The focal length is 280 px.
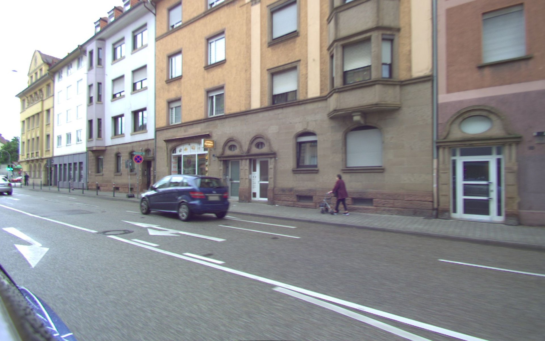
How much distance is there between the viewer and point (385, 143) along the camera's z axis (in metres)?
11.0

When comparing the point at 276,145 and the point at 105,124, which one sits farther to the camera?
the point at 105,124

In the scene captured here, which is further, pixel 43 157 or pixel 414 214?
pixel 43 157

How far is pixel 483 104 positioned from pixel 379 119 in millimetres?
3288

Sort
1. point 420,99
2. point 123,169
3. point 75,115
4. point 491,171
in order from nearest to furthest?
point 491,171
point 420,99
point 123,169
point 75,115

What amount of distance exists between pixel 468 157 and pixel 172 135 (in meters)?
17.1

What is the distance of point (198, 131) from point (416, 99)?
12.5m

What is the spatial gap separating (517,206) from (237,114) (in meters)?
12.5

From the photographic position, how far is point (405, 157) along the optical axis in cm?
1061

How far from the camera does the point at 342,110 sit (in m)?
11.4

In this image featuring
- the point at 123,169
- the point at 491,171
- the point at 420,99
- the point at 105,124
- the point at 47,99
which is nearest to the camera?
the point at 491,171

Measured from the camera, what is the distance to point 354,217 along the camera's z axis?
10.5 m

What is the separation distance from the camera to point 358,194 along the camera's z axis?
11611 millimetres

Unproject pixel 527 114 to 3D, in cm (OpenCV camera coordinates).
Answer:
(784, -162, 857)

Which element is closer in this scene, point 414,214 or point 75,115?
point 414,214

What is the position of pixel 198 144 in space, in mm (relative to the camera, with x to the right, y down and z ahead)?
(-4483, -1584, 18316)

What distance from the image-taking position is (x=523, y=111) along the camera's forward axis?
28.1ft

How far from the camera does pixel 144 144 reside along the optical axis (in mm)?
22053

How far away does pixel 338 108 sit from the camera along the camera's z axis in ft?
37.7

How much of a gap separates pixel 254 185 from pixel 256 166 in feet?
3.31

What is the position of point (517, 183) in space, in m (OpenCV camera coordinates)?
(7.57, 0.41, 8.61)

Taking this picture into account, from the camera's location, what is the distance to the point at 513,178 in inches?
341

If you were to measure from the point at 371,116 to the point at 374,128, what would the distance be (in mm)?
487
